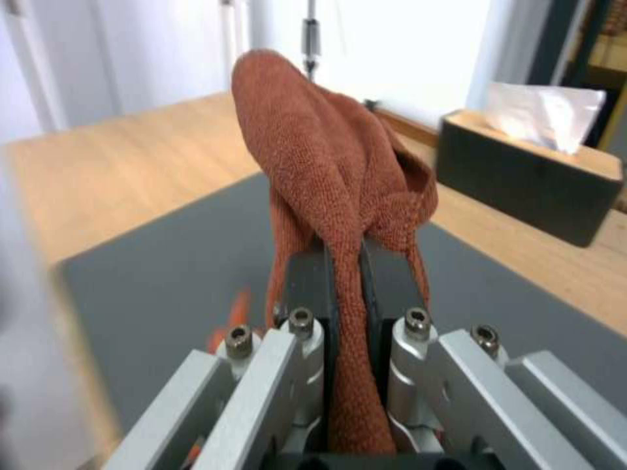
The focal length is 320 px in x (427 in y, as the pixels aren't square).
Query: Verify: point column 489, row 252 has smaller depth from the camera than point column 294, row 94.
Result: No
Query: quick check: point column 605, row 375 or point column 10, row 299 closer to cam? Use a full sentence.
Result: Depth-wise, of point column 605, row 375 and point column 10, row 299, the nearer is point column 605, row 375.
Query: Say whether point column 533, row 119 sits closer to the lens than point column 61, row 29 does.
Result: Yes
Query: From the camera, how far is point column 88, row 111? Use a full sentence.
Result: Point column 88, row 111 is at a depth of 69.6 cm.
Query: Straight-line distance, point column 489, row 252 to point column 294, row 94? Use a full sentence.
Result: The distance from point column 489, row 252 to point column 294, row 94 is 36.0 cm.
